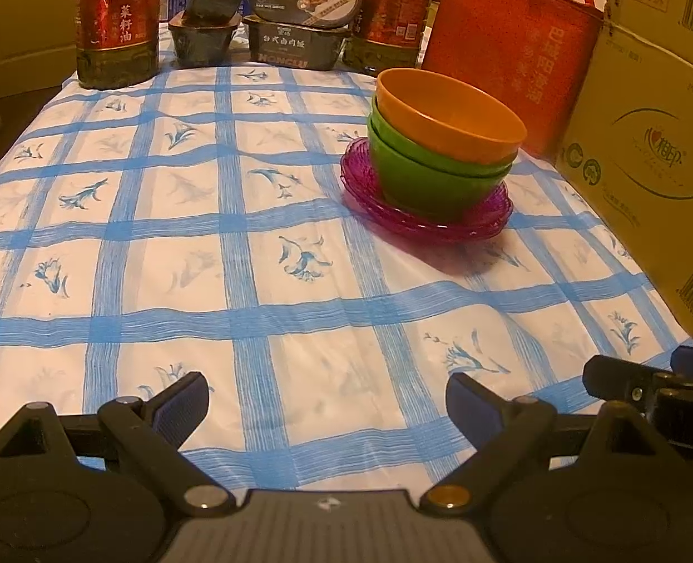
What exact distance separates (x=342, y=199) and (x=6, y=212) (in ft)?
1.236

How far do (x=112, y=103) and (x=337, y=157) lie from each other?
36.9 centimetres

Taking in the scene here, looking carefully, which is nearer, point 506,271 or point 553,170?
point 506,271

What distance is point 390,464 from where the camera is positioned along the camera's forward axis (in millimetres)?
248

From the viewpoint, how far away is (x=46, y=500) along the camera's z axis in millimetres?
48

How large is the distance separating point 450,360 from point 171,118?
459 millimetres

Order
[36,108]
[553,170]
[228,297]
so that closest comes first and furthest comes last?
[228,297], [553,170], [36,108]

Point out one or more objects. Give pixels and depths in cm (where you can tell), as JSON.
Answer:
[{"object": "big cardboard box", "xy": [684, 148]}, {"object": "red bag", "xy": [511, 53], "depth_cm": 58.4}, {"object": "orange bowl", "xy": [450, 117]}]

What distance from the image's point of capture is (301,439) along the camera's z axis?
0.825 ft

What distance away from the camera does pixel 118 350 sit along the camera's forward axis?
0.871ft

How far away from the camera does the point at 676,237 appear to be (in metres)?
0.401

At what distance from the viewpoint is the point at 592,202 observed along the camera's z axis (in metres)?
0.552

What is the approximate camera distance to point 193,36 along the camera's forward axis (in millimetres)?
604

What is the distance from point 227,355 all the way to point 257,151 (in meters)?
0.286

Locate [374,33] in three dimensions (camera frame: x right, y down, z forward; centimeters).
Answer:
(5.8, -47.7, 69.5)

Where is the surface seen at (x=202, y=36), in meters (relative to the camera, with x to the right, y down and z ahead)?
(-0.250, -0.434, 0.610)

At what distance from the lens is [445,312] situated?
0.340 m
